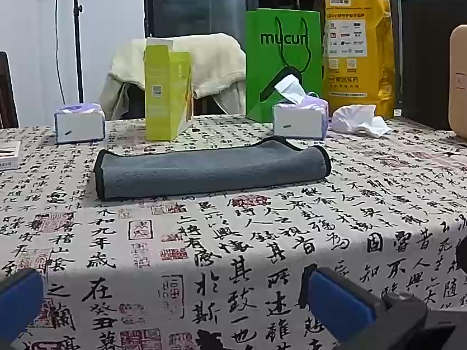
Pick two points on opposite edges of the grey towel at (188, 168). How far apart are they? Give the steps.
Physical size ≈ 29.6 cm
Opposite edges: (94, 177), (329, 157)
Size in pixels = sqrt((329 - 94)^2 + (177 - 157)^2) = 236 px
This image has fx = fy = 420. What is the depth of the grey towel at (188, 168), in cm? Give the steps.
Depth = focal length * physical size / size in pixels = 420 * 29.6 / 236 = 52.7 cm
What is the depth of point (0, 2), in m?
1.531
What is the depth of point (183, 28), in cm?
246.1
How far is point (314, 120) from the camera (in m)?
0.766
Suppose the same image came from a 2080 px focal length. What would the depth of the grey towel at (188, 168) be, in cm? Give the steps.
Depth = focal length * physical size / size in pixels = 2080 * 29.6 / 236 = 260.9 cm
